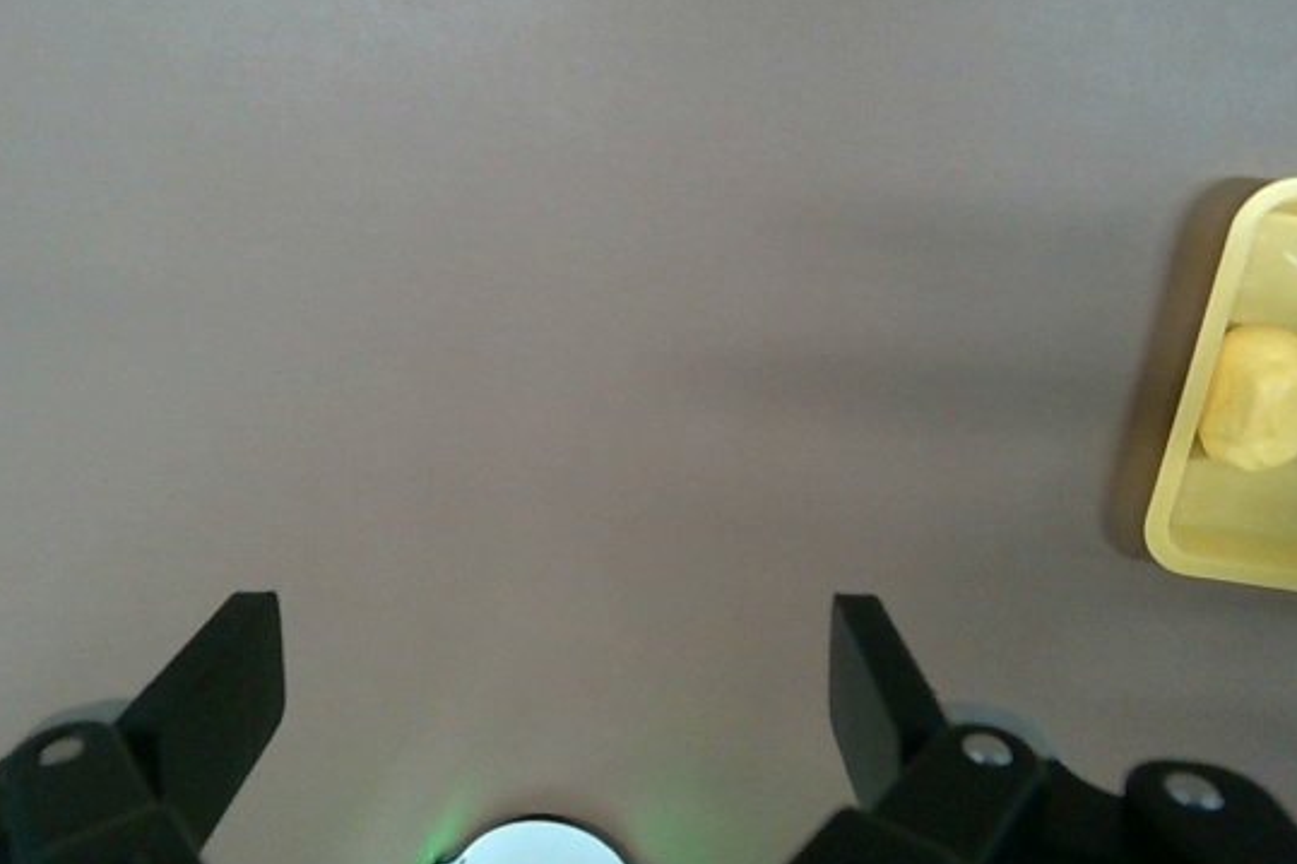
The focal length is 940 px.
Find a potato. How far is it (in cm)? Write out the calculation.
Pixel: (1262, 400)
Endpoints: (1242, 471), (1285, 330)
Size in pixels = √((1285 - 1242)² + (471 - 330)²) = 147 px
Actual size ≈ 9.2 cm
Distance = focal length × actual size / size in pixels = 940 × 9.2 / 147 = 58.8 cm
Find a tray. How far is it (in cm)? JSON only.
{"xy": [1271, 566], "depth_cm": 62.0}
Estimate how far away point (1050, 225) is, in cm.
58.7
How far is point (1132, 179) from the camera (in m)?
0.578
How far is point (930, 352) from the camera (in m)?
0.609
